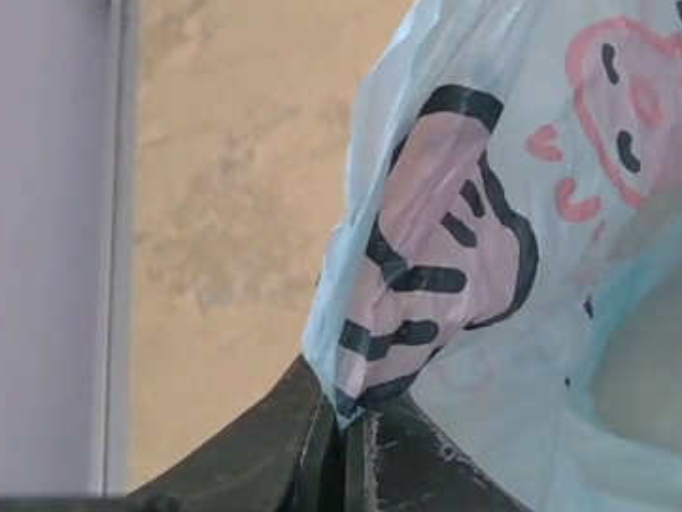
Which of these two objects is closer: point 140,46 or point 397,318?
point 397,318

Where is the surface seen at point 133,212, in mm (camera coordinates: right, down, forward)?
(-124, -27, 496)

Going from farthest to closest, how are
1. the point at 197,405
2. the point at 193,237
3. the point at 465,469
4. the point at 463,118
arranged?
the point at 193,237 → the point at 197,405 → the point at 463,118 → the point at 465,469

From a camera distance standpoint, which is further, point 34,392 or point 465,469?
point 34,392

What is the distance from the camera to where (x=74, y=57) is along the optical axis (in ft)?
1.971

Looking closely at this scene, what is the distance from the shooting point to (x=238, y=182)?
1.493 ft

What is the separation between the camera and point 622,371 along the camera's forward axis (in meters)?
0.302

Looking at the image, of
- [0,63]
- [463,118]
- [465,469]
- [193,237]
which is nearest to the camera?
[465,469]

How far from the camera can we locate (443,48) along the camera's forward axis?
0.109 m

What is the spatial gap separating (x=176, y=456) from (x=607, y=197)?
13.16 inches

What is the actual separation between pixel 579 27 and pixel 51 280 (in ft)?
1.497

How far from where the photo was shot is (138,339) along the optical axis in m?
0.457

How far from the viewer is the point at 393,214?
0.102 m

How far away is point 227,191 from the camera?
1.502 ft

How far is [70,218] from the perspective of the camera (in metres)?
0.549

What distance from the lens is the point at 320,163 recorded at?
426 millimetres

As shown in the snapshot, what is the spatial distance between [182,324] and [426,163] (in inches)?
13.94

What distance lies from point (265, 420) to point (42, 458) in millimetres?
418

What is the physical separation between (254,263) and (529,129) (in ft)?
1.060

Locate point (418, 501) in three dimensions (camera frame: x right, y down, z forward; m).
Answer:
(0.007, 0.023, 0.077)

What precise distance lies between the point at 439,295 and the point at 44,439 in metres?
0.433

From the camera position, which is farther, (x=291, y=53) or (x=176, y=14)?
(x=176, y=14)

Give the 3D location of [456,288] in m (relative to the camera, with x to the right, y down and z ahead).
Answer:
(0.015, 0.004, 0.103)
